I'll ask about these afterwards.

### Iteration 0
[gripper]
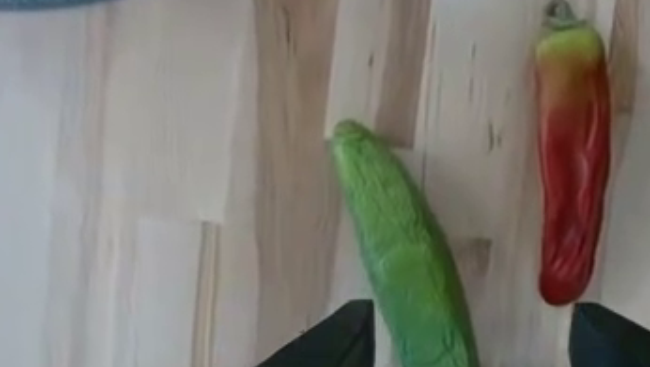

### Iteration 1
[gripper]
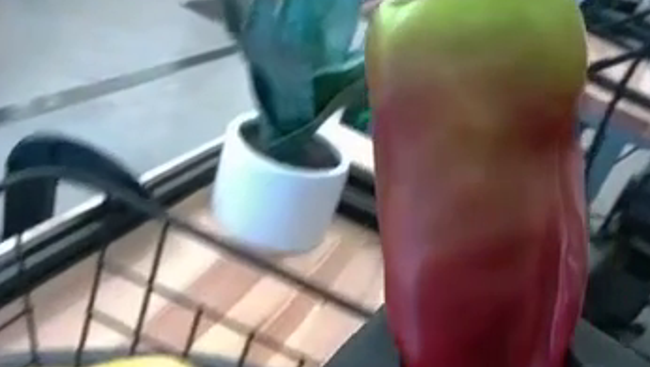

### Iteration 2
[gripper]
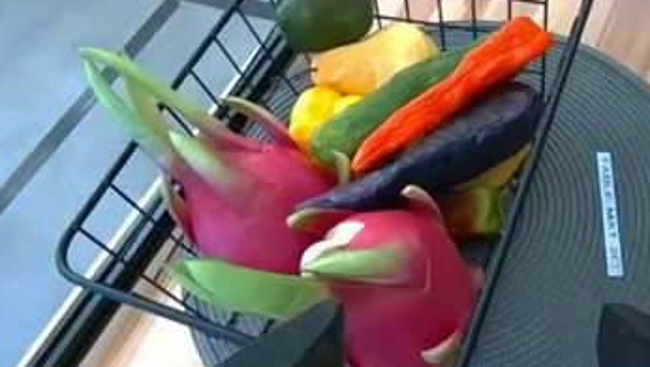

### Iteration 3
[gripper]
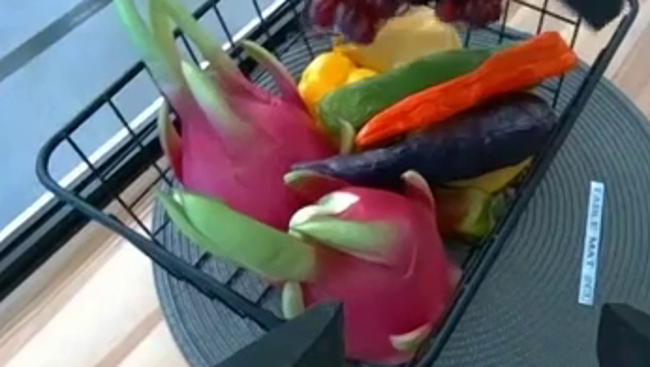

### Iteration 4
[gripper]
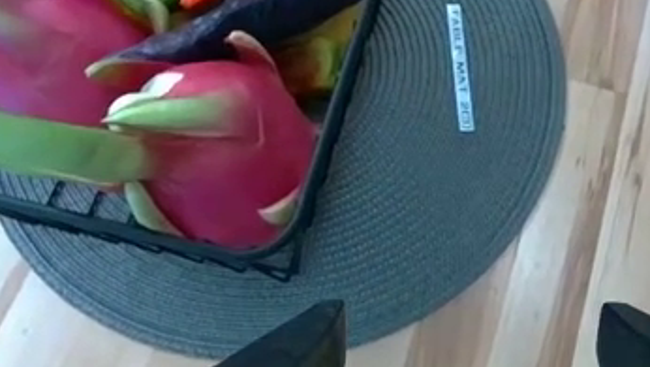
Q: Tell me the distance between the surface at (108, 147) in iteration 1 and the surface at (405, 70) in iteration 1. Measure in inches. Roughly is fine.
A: ~85 inches
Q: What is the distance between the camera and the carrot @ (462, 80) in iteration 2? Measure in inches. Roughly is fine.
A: 14 inches from the camera.
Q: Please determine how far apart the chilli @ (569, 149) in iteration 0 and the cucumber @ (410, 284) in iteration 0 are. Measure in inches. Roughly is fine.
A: Just about 4 inches.
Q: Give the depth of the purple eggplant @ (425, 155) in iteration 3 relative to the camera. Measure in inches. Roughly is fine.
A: The purple eggplant @ (425, 155) in iteration 3 sits about 13 inches away.
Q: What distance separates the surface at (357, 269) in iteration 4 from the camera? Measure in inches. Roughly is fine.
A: Close to 14 inches.
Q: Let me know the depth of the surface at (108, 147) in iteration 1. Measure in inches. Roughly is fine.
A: Approximately 83 inches.
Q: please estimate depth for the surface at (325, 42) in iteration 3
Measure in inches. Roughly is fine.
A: The surface at (325, 42) in iteration 3 sits about 20 inches away.
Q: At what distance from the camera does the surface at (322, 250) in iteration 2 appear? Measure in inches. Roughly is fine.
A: 11 inches or so.
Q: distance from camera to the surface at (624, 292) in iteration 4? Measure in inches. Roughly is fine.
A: Estimated at 12 inches.
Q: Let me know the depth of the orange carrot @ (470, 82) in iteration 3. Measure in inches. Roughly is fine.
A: Depth: 14 inches.
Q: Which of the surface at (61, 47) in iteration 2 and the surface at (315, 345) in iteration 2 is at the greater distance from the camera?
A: The surface at (61, 47) in iteration 2 is the more distant one.
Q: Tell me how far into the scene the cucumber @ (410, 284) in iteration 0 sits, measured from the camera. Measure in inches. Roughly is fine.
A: Roughly 10 inches.
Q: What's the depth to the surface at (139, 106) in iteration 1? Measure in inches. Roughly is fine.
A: 95 inches.
